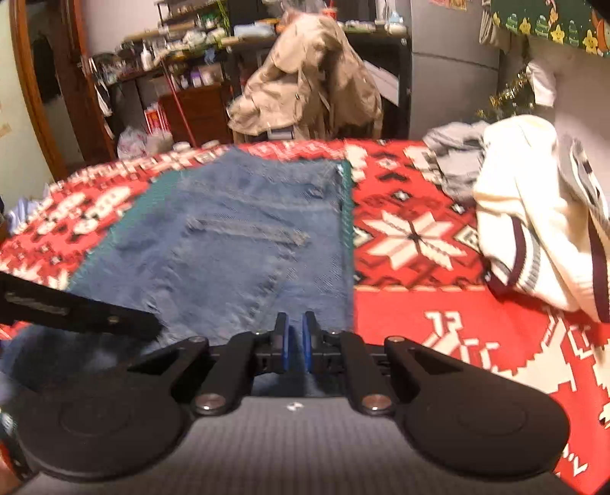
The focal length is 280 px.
Guess how far the spot at pixel (432, 100) is from the lens. Use centimetres.
117.4
Estimate the camera's range to the spot at pixel (119, 173). Use centimetres.
45.6
Tell which is farther away: the spot at pixel (156, 150) or the spot at pixel (224, 233).
spot at pixel (156, 150)
Is it the case that the spot at pixel (150, 292) is closer to the camera than the spot at pixel (468, 354)?
No.
What's the depth to the spot at pixel (185, 378) in centimetres?
6.7
